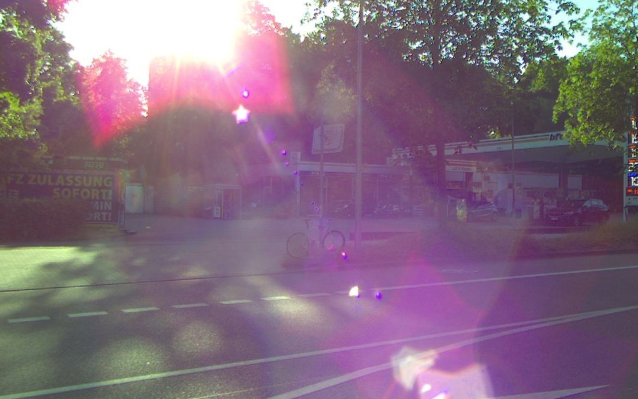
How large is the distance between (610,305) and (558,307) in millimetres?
828

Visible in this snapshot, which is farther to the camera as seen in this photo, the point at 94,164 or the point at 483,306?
the point at 94,164

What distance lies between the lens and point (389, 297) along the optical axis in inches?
340

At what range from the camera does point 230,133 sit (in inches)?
2355

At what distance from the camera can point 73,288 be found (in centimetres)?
951

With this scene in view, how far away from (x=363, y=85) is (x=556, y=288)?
29.0 feet

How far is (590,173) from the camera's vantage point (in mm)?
78614

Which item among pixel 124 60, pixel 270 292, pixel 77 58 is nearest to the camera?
pixel 270 292

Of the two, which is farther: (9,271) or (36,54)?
(36,54)

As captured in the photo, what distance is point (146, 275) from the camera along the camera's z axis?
1128 centimetres

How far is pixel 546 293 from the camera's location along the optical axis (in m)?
9.21

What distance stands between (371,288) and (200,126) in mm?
47867

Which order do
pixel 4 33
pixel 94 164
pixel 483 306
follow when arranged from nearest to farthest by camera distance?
pixel 483 306 < pixel 4 33 < pixel 94 164

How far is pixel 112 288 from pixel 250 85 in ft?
164

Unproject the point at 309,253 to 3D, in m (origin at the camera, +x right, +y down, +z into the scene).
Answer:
(-0.21, 1.16, 13.39)

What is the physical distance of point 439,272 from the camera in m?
11.8

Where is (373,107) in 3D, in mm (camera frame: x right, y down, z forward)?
(1414, -2314, 15429)

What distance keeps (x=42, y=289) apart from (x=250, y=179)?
4216 centimetres

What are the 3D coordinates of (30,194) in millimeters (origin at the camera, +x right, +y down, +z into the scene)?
(-10795, -156, 21856)

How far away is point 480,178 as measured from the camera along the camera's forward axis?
5621 centimetres

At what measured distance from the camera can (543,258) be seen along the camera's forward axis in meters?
15.2

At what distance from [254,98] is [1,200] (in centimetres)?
4061

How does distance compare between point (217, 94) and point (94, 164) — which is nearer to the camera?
point (94, 164)
